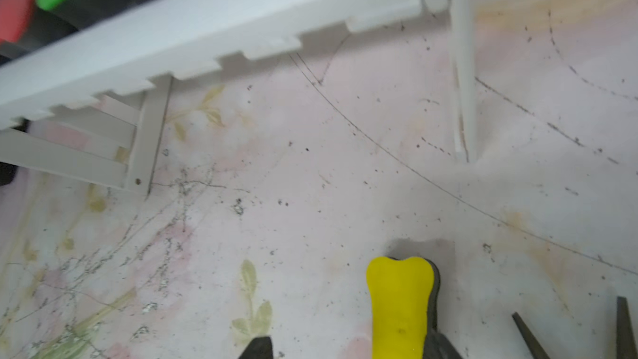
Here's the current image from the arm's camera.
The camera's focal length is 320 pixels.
Would the yellow eraser located at column 404, row 283 remain out ahead of the end effector after it moves 1 inch forward? Yes
In order to align with the yellow eraser located at column 404, row 283, should the arm translate left or right? Right
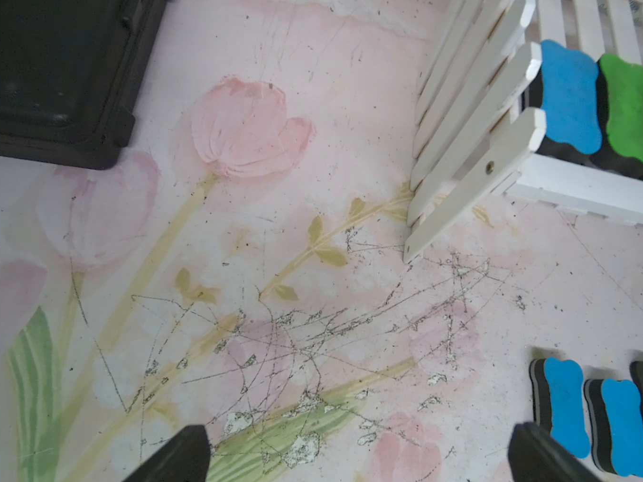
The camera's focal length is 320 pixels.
Would the blue eraser located at column 556, row 376 remain out ahead of the end effector after it moves 11 inches forward? No
In order to align with the blue eraser located at column 556, row 376, should the arm translate left or right? Right
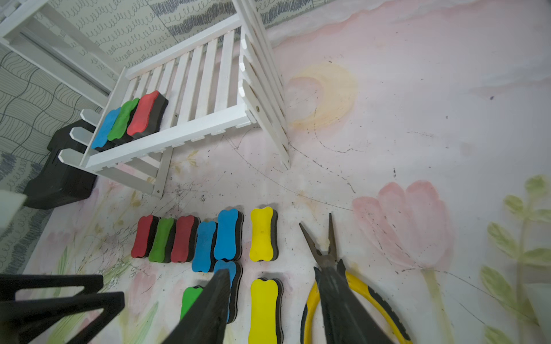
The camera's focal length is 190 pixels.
Would the blue eraser located at column 203, row 259 remain out ahead of the end effector after it moves 2.4 inches forward? Yes
In order to align with the yellow-topped shelf eraser located at column 263, row 216, should the arm translate left or right? Left
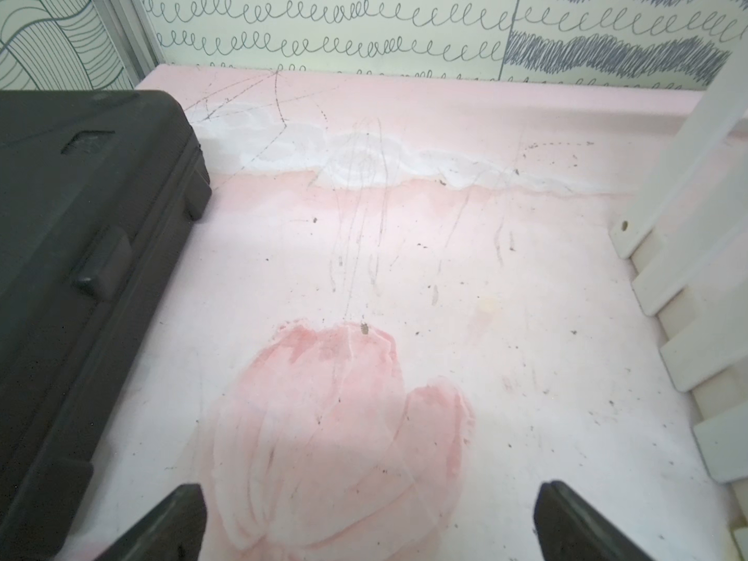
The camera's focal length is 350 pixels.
Would the black case located at column 41, row 196 remain out ahead of the end effector after it moves 6 inches forward? No
In order to align with the black case located at column 41, row 196, should the arm translate left or right? Left
